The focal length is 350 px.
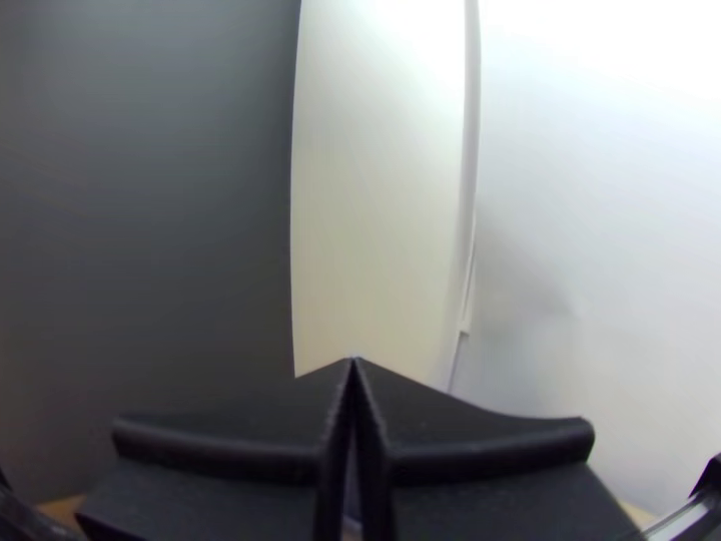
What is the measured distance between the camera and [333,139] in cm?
81.4

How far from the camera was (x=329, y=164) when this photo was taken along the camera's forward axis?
84.4 cm

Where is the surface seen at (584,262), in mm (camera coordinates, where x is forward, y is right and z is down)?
(475, 362, -14)

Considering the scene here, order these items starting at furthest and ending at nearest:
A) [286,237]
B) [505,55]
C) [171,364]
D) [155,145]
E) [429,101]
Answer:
1. [286,237]
2. [171,364]
3. [155,145]
4. [429,101]
5. [505,55]

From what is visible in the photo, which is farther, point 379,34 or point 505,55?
point 379,34

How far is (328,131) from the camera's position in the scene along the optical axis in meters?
0.822

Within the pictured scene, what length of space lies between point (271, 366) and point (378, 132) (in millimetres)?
805

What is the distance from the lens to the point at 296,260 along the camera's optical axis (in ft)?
3.395

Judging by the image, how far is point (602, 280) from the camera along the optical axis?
17.96 inches

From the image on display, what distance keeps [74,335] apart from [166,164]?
480mm

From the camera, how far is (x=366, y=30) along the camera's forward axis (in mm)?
660

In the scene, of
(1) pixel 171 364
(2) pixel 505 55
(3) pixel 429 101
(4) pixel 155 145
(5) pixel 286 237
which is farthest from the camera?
(5) pixel 286 237

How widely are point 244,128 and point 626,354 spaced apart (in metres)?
0.989

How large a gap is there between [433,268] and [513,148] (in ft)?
0.932

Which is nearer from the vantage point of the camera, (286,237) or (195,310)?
(195,310)

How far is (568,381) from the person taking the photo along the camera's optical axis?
0.521 m

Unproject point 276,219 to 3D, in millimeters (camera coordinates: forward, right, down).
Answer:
(981, -243, -148)

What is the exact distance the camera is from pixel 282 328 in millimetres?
1098

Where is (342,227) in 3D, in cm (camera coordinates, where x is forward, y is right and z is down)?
(85.4, -4.3, -10.6)

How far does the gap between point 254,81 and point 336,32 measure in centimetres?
25.7

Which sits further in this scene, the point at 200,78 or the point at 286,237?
the point at 286,237

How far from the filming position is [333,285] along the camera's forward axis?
0.925 meters

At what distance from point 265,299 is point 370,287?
370 millimetres
